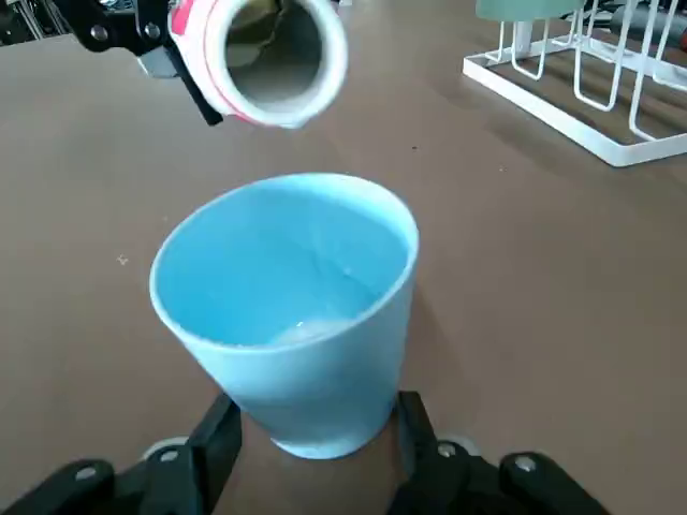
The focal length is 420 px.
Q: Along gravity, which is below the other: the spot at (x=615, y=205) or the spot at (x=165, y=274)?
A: spot at (x=615, y=205)
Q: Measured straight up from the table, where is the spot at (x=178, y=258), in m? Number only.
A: 0.08
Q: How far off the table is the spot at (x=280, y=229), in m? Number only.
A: 0.07
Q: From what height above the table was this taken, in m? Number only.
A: 0.16
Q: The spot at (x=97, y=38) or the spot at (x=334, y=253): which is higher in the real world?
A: spot at (x=97, y=38)
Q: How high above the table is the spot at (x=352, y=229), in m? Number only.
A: 0.07
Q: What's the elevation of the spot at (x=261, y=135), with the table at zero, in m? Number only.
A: 0.00
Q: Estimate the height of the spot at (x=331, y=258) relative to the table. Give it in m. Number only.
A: 0.05
